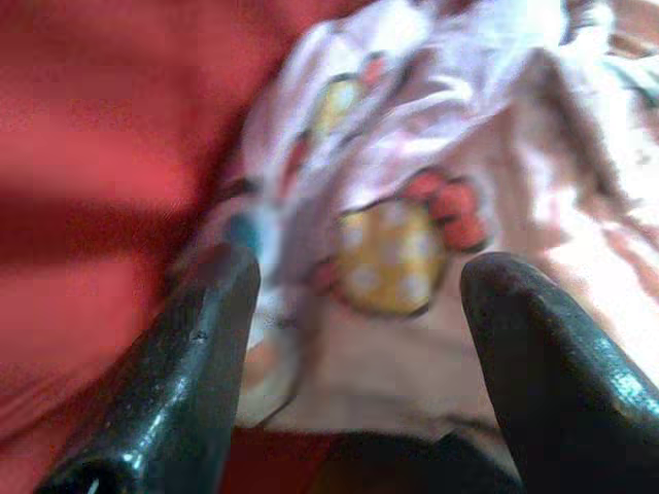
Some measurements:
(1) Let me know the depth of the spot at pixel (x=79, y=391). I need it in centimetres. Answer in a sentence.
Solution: Along the camera's viewing axis, the spot at pixel (x=79, y=391) is 15.5 centimetres out.
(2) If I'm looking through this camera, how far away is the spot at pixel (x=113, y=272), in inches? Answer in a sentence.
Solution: The camera is separated from the spot at pixel (x=113, y=272) by 5.9 inches.
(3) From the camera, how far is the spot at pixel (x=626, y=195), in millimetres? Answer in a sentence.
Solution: The distance between the lens and the spot at pixel (x=626, y=195) is 176 millimetres.
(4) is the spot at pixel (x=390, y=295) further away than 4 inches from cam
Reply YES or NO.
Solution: YES.
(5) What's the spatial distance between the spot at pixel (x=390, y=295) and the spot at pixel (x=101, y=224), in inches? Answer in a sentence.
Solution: Taking depth into account, the spot at pixel (x=390, y=295) and the spot at pixel (x=101, y=224) are 4.4 inches apart.
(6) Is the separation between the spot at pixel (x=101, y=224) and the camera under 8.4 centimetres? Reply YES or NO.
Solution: NO.
